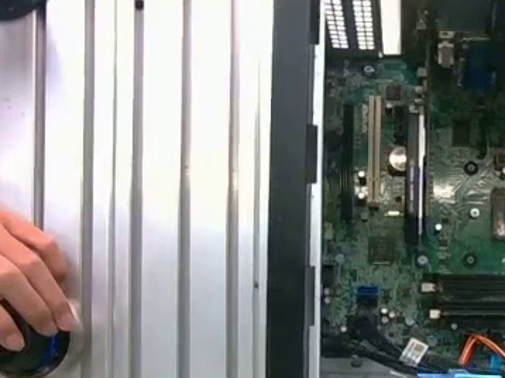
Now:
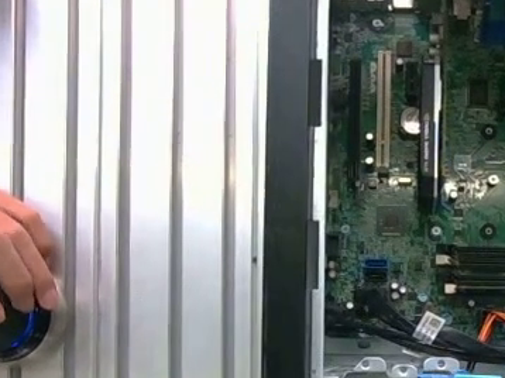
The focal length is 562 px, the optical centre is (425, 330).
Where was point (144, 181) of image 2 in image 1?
[154, 212]
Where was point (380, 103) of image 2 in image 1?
[371, 143]
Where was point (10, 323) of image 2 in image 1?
[33, 347]
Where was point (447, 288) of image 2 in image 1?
[432, 313]
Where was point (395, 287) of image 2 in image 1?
[385, 311]
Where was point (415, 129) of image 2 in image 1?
[403, 166]
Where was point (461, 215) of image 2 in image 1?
[446, 245]
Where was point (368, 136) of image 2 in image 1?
[360, 173]
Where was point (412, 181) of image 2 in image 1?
[400, 214]
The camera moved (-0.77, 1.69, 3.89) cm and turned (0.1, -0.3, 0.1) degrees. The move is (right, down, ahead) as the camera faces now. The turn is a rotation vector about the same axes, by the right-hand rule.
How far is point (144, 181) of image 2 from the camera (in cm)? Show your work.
In image 1: (154, 212)
Lens distortion: small
Without the rotation = (154, 212) rotated by (-0.1, 0.3, -0.1) degrees = (158, 214)
Parallax in y = 214 - 181 = 33 px
Pixels from centre = 214 - 330 = -116 px
Depth = (focal length × move down - pixels from centre × move ahead) / parallax = (562 × 1.69 - (-116) × 3.89) / 33 = (949.78 - (-451.24)) / 33 = 1401.02 / 33 = 42.5 cm
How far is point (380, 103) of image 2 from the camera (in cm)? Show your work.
In image 1: (371, 143)
Lens distortion: small
Without the rotation = (371, 143) rotated by (-0.1, 0.3, -0.1) degrees = (374, 144)
Parallax in y = 144 - 103 = 41 px
Pixels from centre = 144 - 330 = -186 px
Depth = (focal length × move down - pixels from centre × move ahead) / parallax = (562 × 1.69 - (-186) × 3.89) / 41 = (949.78 - (-723.54)) / 41 = 1673.32 / 41 = 40.8 cm
